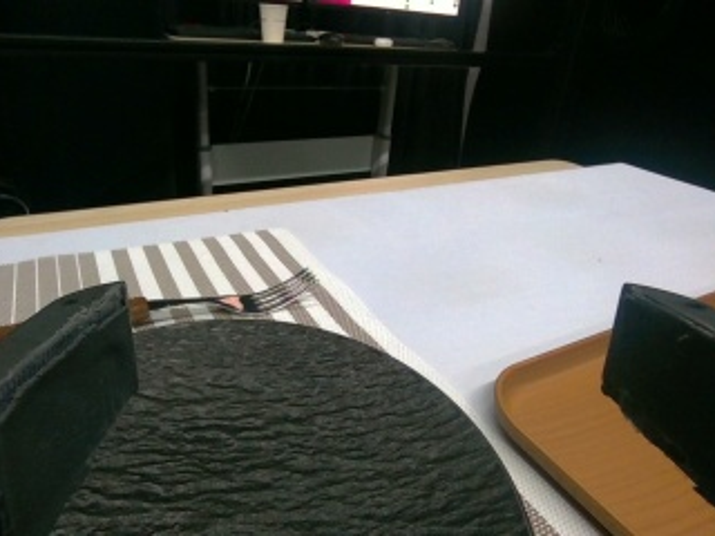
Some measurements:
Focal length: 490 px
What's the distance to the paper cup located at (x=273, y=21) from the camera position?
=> The depth is 125 cm.
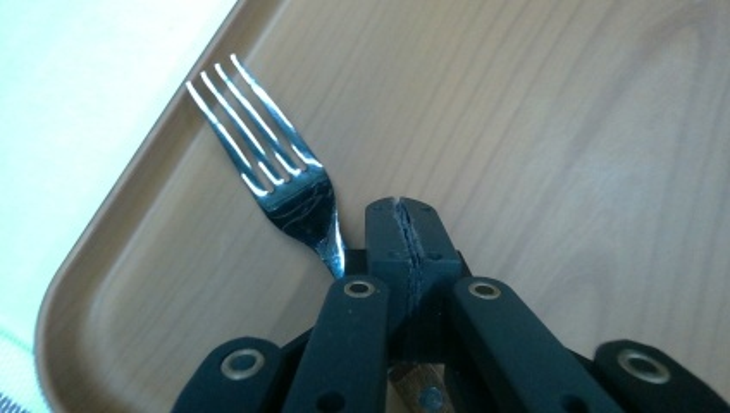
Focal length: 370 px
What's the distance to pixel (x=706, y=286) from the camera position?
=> The depth is 11 cm.
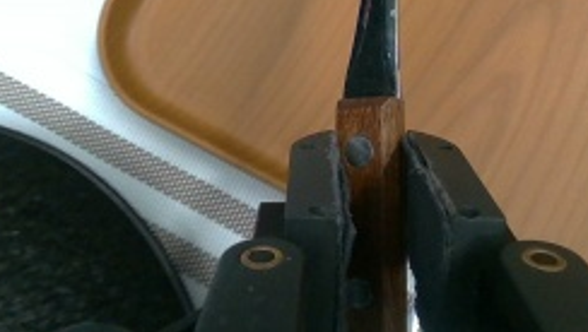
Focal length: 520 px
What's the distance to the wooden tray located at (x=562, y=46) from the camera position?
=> The depth is 18 cm.
